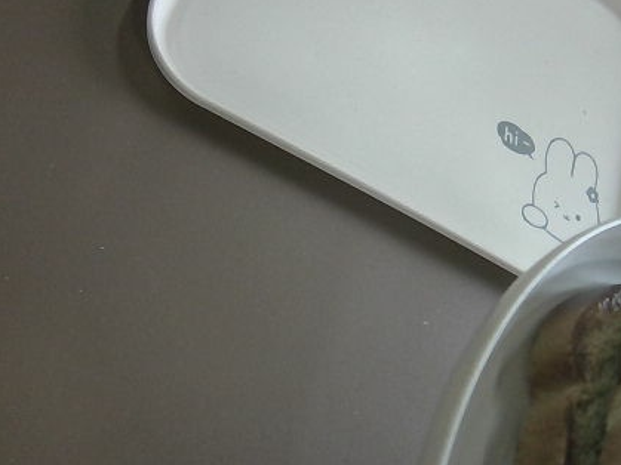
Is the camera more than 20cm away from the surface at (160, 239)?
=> yes
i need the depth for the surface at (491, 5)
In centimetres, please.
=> 39.6cm
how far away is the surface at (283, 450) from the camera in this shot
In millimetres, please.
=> 281mm
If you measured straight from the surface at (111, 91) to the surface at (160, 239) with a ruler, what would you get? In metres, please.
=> 0.065m
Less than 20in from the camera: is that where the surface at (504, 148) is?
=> yes
